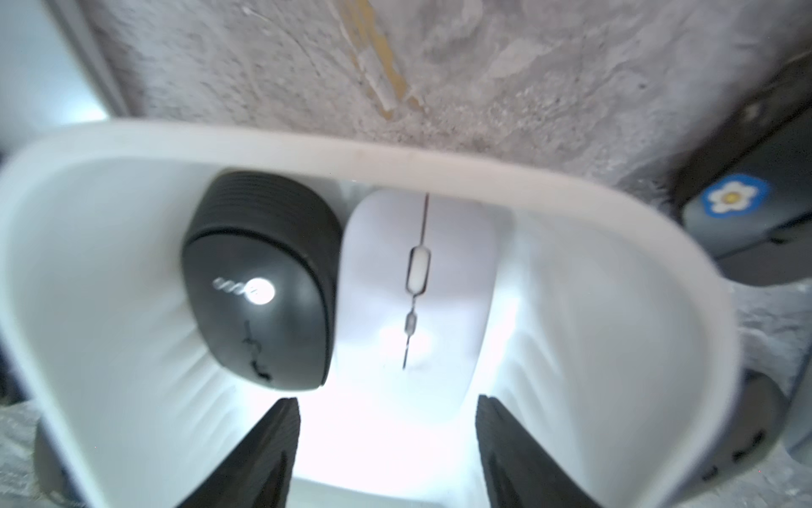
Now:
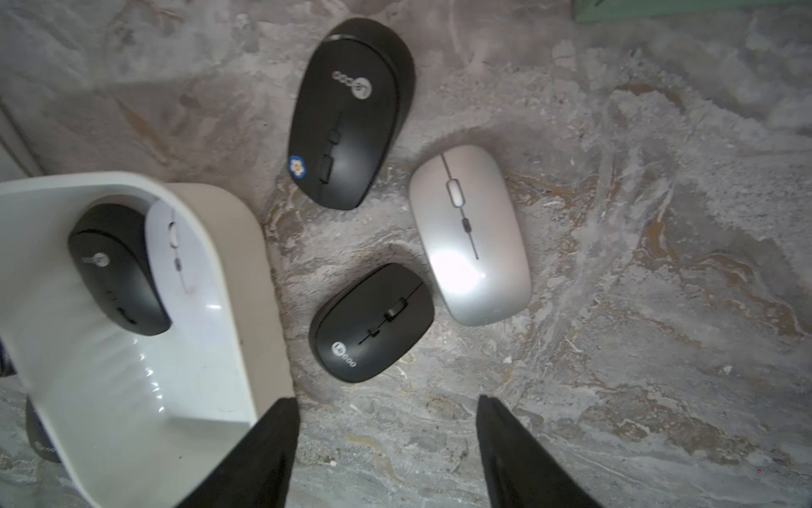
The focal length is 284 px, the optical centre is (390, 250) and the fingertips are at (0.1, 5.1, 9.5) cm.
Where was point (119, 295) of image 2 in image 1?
[265, 346]
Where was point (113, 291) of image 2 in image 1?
[260, 341]
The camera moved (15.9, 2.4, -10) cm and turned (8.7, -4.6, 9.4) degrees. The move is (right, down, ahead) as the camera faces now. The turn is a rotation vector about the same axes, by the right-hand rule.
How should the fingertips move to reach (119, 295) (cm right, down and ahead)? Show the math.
Match in image 1: (265, 346)
Lens distortion: small
With the camera's turn undone = (265, 346) rotated by (-8.7, 4.6, -9.4) degrees = (305, 412)
Shift in x = 305 - 119 = 186 px
Pixels from centre = 305 - 390 = -85 px
Depth = (focal length * move right - pixels from centre * move ahead) / shift = (284 * 15.9 - (-85) * (-10)) / 186 = (4515.6 - 850) / 186 = 3665.6 / 186 = 19.7 cm
Right of the camera ≈ -18.8 cm
Down from the camera ≈ 2.9 cm
Offset = (right, down, depth) - fingertips = (-18.8, 2.9, 19.7) - (0.1, 5.1, 9.5) = (-18.9, -2.2, 10.2) cm
Between the fingers? no
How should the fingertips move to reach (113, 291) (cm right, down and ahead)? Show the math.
Match in image 1: (260, 341)
Lens distortion: small
With the camera's turn undone = (260, 341) rotated by (-8.7, 4.6, -9.4) degrees = (299, 407)
Shift in x = 299 - 113 = 186 px
Pixels from centre = 299 - 390 = -91 px
Depth = (focal length * move right - pixels from centre * move ahead) / shift = (284 * 15.9 - (-91) * (-10)) / 186 = (4515.6 - 910) / 186 = 3605.6 / 186 = 19.4 cm
Right of the camera = (x - centre x) * depth / focal length = (113 - 390) * 19.4 / 284 = -18.9 cm
Down from the camera = (y - centre y) * depth / focal length = (291 - 250) * 19.4 / 284 = 2.8 cm
Offset = (right, down, depth) - fingertips = (-18.9, 2.8, 19.4) - (0.1, 5.1, 9.5) = (-19.0, -2.3, 9.9) cm
Between the fingers? no
